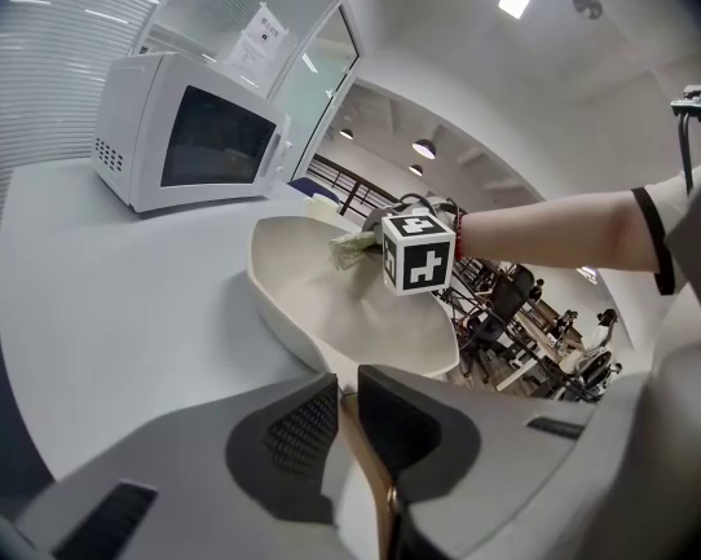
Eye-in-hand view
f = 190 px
what's the gap in depth from the spot at pixel <392, 230> to the microwave at pixel <194, 146>
No need to be exact. Answer in a sentence.
Answer:
Compared with the spot at pixel <392, 230>, the microwave at pixel <194, 146> is farther from the lens by 3 cm.
what's the real distance the spot at pixel <480, 131> to the microwave at pixel <194, 146>
No need to be exact. Answer in a sentence.
Answer:
The straight-line distance between the spot at pixel <480, 131> and the microwave at pixel <194, 146> is 291 cm.
Any idea how far the spot at pixel <206, 120> is from the spot at pixel <167, 318>? No need to be exact. Answer in a sentence.
Answer:
The direct distance between the spot at pixel <206, 120> and the spot at pixel <167, 318> works out to 31 cm.
How far are the spot at pixel <229, 201> and the spot at pixel <170, 296> from each other? No need to be exact. Answer in a sentence.
Answer:
The actual distance between the spot at pixel <229, 201> and the spot at pixel <170, 296> is close to 35 cm.
How far apart are the spot at pixel <339, 220> and the spot at pixel <392, 230> in real space, point to point? No need to be exact. Answer in a sentence.
Answer:
The distance of the spot at pixel <339, 220> from the spot at pixel <392, 230> is about 61 cm.
Which is farther from the spot the photo was taken from, the spot at pixel <480, 131> or the spot at pixel <339, 220>? Answer in a sentence.
Answer:
For the spot at pixel <480, 131> versus the spot at pixel <339, 220>, the deeper object is the spot at pixel <480, 131>.
